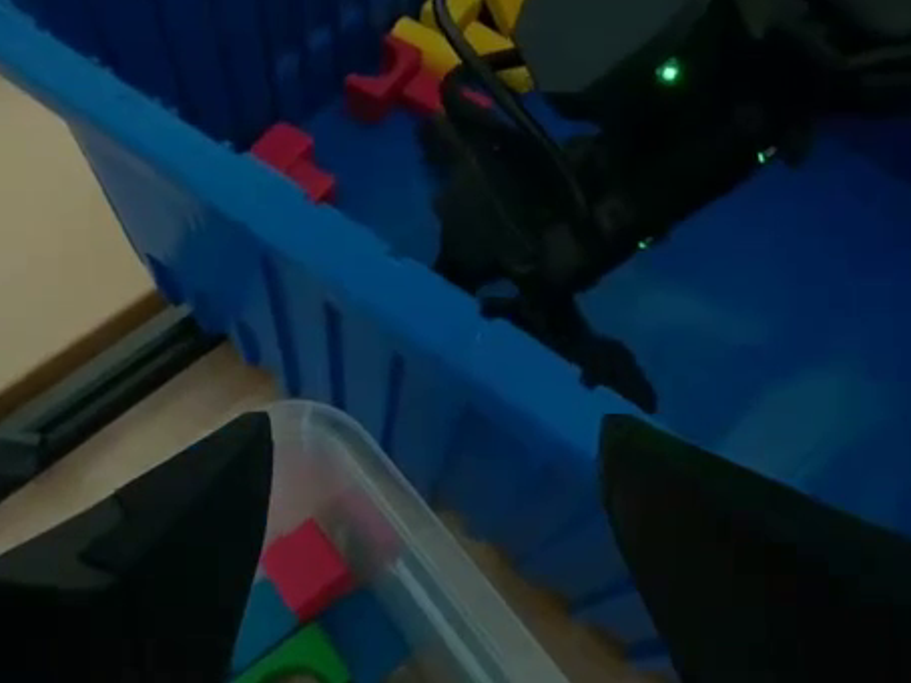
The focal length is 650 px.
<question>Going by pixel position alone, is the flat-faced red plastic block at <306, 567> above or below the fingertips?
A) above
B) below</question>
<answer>B) below</answer>
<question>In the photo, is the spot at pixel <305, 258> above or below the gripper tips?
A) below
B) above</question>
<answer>B) above</answer>
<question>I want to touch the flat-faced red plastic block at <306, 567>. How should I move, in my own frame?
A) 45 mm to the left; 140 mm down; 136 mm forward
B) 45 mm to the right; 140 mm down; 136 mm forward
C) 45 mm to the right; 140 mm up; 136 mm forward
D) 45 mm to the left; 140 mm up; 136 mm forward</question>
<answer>A) 45 mm to the left; 140 mm down; 136 mm forward</answer>
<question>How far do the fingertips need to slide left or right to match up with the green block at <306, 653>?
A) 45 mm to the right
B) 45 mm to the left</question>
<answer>B) 45 mm to the left</answer>
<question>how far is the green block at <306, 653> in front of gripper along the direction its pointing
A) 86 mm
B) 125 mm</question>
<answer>B) 125 mm</answer>
